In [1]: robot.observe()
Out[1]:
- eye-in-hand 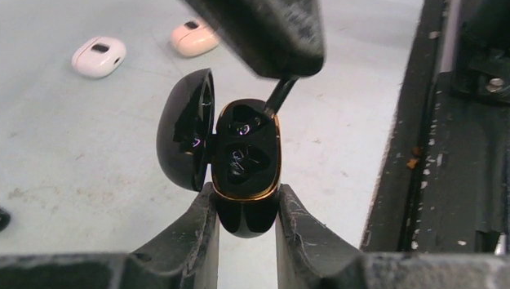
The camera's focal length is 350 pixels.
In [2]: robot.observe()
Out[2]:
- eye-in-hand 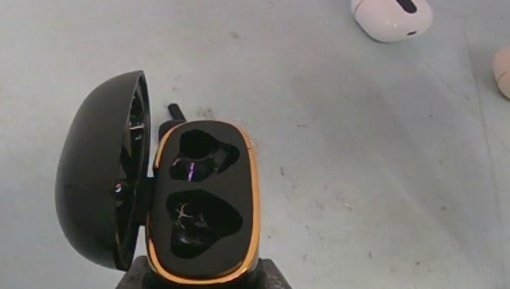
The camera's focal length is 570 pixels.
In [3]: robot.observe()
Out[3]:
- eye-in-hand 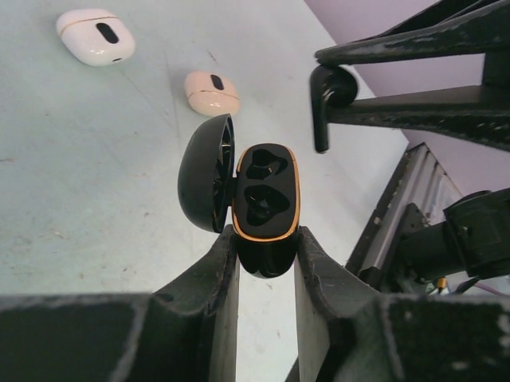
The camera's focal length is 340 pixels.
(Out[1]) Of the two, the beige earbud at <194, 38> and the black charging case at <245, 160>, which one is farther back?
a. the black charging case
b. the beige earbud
b.
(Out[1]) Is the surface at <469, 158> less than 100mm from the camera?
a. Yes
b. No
b.
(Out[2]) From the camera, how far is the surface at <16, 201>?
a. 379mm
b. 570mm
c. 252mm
c.
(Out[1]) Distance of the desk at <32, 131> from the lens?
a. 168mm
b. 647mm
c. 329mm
c.
